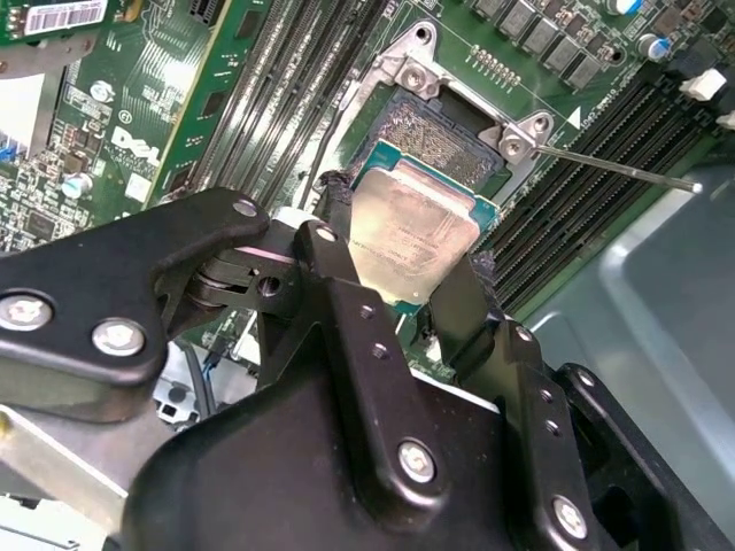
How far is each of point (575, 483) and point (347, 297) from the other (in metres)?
0.05

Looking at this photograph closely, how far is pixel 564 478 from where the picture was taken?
0.07m

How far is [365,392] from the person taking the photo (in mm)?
68

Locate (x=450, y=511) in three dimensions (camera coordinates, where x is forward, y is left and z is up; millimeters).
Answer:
(66, -12, -34)

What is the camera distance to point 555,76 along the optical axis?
0.539 feet

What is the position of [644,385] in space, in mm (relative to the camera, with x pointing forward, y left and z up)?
(157, -97, -39)

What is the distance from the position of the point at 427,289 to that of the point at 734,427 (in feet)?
0.32

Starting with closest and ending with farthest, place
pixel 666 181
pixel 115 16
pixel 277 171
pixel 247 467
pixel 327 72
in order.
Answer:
pixel 247 467, pixel 666 181, pixel 115 16, pixel 327 72, pixel 277 171

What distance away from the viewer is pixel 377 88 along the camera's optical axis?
0.17 meters

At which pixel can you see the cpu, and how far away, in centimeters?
[419,224], 14.4 centimeters

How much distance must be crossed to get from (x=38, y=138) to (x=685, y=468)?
0.26 meters

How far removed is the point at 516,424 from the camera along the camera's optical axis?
84 millimetres

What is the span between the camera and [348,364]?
72mm

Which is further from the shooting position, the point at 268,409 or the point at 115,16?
the point at 115,16

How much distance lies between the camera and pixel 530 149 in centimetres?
17.6

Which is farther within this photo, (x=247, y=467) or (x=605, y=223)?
(x=605, y=223)

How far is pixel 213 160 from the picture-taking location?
18.3 cm
